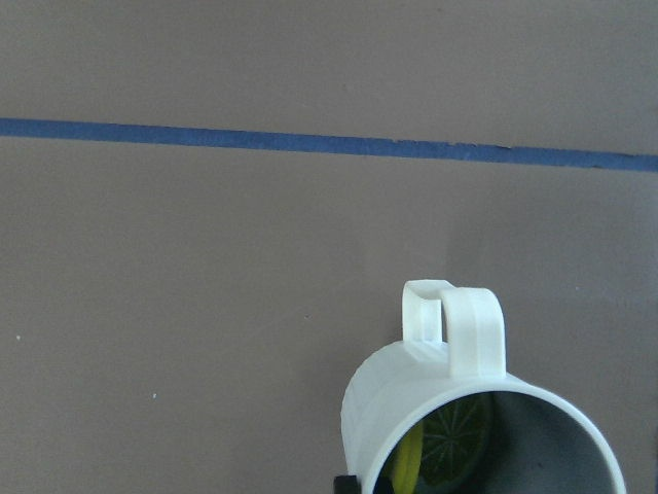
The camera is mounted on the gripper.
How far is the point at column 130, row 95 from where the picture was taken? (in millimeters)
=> 263 mm
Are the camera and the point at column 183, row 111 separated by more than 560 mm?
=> no
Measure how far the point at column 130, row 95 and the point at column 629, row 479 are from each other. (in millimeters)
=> 356 mm
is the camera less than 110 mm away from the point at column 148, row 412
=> no
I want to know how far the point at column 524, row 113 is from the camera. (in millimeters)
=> 276 mm
